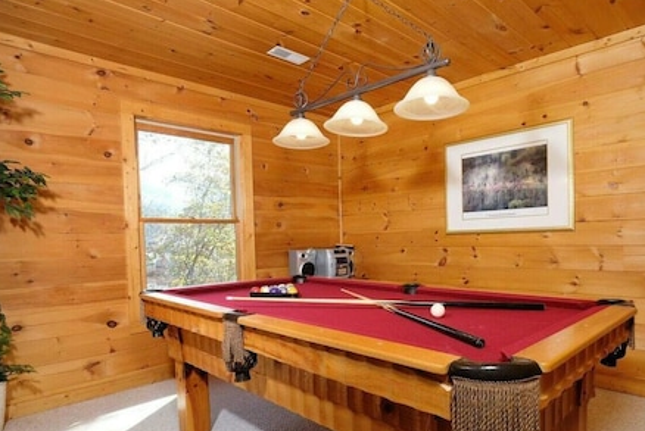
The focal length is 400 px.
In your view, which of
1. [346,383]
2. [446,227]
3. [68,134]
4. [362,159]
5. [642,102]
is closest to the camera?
[346,383]

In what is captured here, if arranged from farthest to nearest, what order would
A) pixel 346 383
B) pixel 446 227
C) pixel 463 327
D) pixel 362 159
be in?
1. pixel 362 159
2. pixel 446 227
3. pixel 463 327
4. pixel 346 383

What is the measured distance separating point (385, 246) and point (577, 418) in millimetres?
2624

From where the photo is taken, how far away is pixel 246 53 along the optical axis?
9.69ft

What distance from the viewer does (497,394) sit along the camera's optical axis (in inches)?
30.7

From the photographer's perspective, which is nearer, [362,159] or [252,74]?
[252,74]

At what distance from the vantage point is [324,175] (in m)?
4.33

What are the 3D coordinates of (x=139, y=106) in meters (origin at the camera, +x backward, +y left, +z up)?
(-3.20, 1.36, 0.80)

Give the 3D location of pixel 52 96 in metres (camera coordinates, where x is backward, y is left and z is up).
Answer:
(-2.85, 1.76, 0.76)

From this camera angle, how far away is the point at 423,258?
11.7 feet

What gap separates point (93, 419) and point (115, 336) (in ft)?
2.10

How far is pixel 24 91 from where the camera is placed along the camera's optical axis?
2.74 metres

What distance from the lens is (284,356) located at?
1.30 meters

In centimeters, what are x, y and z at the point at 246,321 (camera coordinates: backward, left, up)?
(-144, 27, -39)

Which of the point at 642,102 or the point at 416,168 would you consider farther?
the point at 416,168

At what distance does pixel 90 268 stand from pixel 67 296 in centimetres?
23

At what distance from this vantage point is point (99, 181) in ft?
9.83

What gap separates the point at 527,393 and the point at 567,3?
93.2 inches

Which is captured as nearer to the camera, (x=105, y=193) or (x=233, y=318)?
(x=233, y=318)

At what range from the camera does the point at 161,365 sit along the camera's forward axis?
3115mm

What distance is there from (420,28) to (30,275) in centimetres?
291

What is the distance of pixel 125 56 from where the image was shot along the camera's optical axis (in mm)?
3005

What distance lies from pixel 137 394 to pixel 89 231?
3.94 feet
